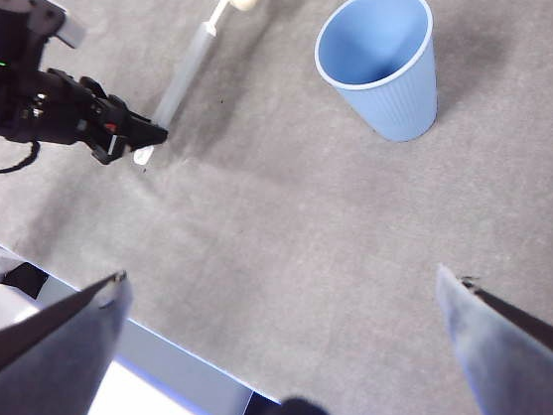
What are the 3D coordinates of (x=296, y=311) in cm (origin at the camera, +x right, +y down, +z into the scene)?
(1.7, 8.9, 38.5)

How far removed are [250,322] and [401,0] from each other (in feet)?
0.941

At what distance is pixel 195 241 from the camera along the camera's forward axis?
0.460 metres

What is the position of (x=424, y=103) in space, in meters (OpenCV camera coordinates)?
(0.114, -0.080, 0.340)

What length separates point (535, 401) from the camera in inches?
3.63

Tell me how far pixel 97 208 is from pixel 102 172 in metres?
0.049

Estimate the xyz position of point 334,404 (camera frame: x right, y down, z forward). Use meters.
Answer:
(0.044, 0.151, 0.347)

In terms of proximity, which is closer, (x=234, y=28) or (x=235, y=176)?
(x=235, y=176)

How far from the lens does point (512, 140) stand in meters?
0.347

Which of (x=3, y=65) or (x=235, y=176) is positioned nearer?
(x=3, y=65)

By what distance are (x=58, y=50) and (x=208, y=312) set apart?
1.707ft

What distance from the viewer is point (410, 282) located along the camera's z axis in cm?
35.0

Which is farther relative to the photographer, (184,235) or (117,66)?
(117,66)

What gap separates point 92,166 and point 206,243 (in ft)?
0.715

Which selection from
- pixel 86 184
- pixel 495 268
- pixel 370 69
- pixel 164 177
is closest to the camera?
pixel 495 268

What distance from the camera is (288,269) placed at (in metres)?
0.402

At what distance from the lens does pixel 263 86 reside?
48.5 centimetres

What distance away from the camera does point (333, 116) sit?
1.418ft

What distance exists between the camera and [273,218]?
42.6cm

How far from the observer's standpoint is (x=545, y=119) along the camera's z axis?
1.118 ft

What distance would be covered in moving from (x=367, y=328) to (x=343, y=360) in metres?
0.032

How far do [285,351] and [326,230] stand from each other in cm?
10.8

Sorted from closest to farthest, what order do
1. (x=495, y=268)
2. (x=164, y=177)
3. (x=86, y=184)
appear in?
(x=495, y=268)
(x=164, y=177)
(x=86, y=184)
